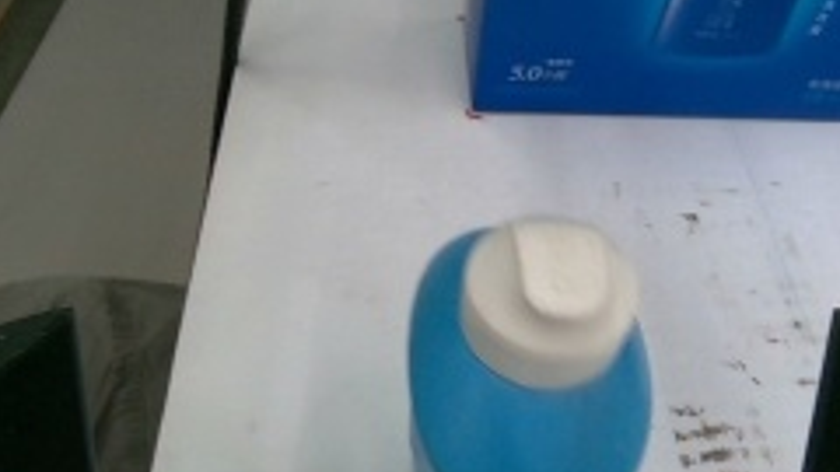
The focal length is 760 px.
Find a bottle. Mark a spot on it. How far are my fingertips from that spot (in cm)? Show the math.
Where the fingertips would meet: at (436, 337), depth ≈ 11.2 cm
Bottle: at (530, 372), depth ≈ 14.3 cm
Forward = object depth − fingertip depth = 14.3 − 11.2 = 3.1 cm
Right of the fingertips ≈ 2.0 cm
Down from the fingertips ≈ 0.8 cm
Straight-line distance = √(forward² + right² + down²) = √(3.1² + 2.0² + 0.8²) = 3.8 cm
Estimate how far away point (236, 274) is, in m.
0.38
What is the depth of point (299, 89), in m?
0.47
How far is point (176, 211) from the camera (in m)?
1.29
